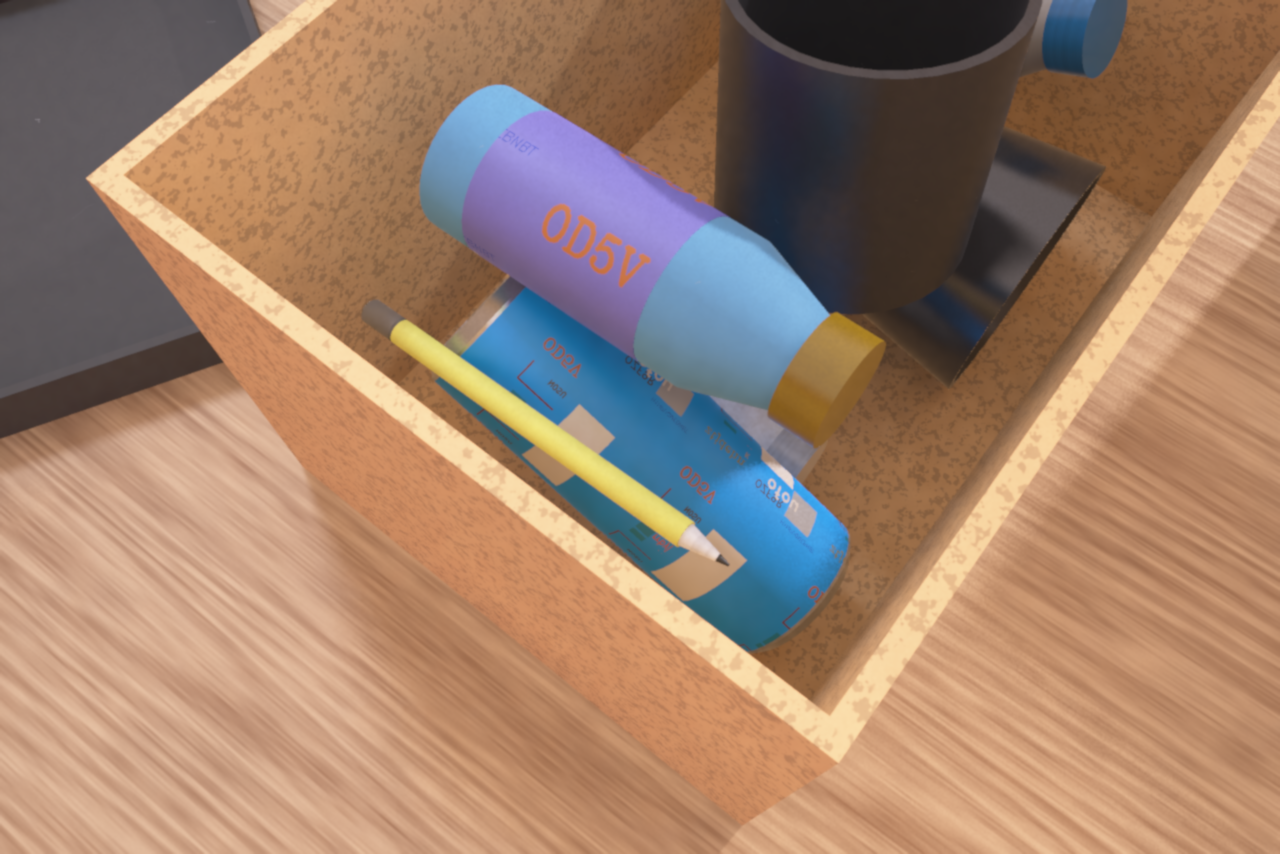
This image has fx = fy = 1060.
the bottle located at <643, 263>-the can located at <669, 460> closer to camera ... The bottle
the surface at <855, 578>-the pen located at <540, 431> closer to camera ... The pen located at <540, 431>
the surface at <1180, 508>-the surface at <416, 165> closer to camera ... The surface at <416, 165>
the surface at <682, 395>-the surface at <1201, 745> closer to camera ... The surface at <682, 395>
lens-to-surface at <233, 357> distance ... 29.3 centimetres
